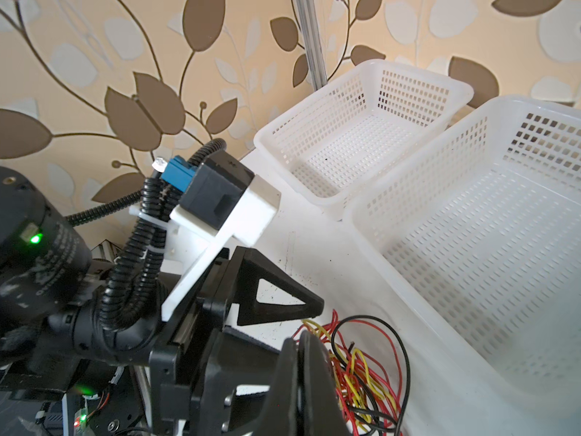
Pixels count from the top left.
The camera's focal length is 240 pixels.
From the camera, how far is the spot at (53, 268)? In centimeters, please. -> The camera is 12.7 centimeters from the spot at (53, 268).
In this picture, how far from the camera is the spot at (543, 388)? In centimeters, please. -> The depth is 19.2 centimeters.
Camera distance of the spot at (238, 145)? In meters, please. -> It's 0.722 meters away.
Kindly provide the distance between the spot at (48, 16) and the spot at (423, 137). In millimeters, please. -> That's roughly 623 millimeters.
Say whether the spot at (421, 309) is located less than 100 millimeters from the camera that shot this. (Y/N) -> N
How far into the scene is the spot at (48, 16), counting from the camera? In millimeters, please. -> 399 millimeters or so.
